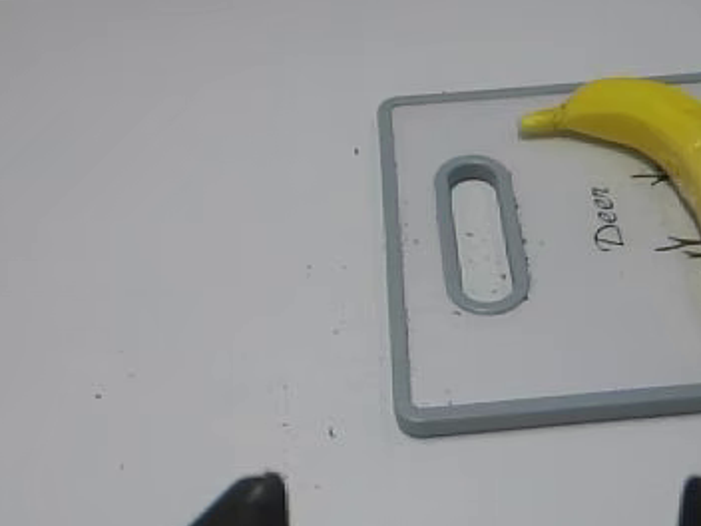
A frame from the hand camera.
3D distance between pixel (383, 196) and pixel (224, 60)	168 mm.
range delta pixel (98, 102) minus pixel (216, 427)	178 mm.
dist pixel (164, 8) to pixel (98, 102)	101 mm.
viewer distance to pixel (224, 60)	618 mm.
